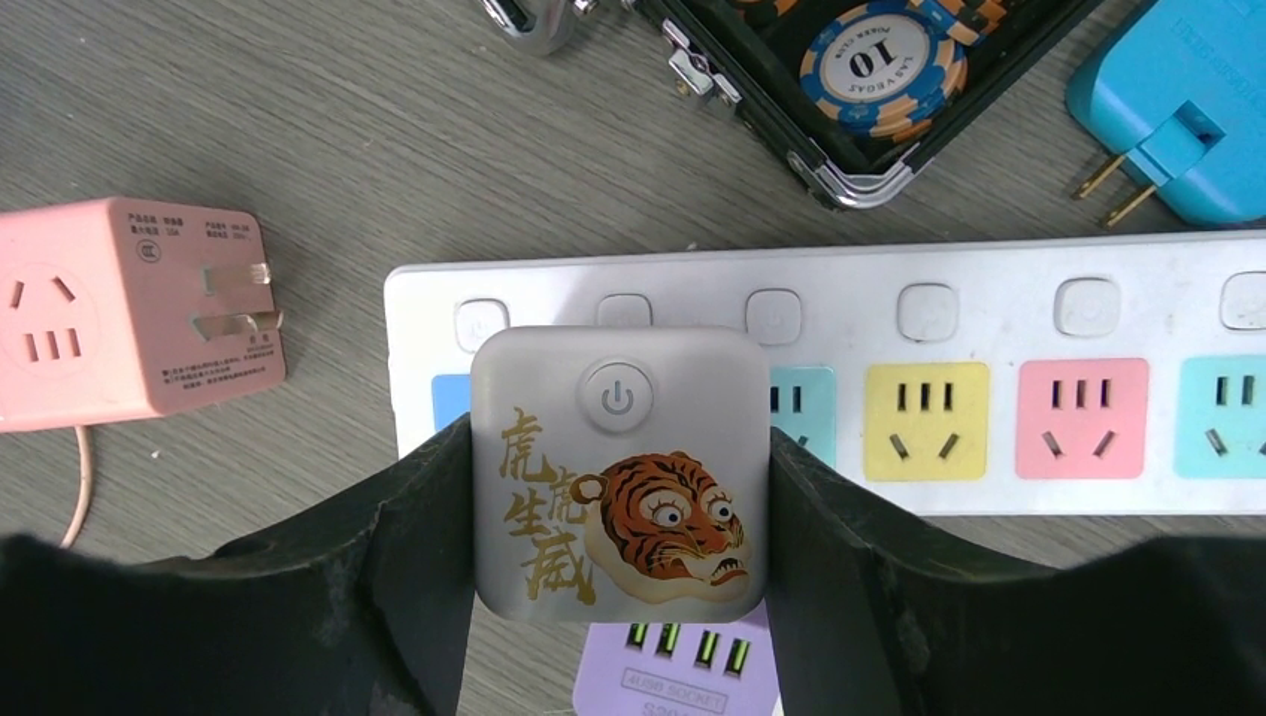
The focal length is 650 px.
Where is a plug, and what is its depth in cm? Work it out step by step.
Location: (138, 312)
Opposite edges: (124, 198), (145, 417)
Apparent size = sqrt((145 - 124)**2 + (417 - 198)**2) = 220 px
Actual size ~ 5.8 cm
Distance from the camera = focal length * actual size / apparent size = 650 * 5.8 / 220 = 17.1 cm
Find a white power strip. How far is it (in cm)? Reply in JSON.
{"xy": [983, 431], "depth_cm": 18.1}
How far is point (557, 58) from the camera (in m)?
0.207
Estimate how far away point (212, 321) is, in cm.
19.5
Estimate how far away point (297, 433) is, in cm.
23.3
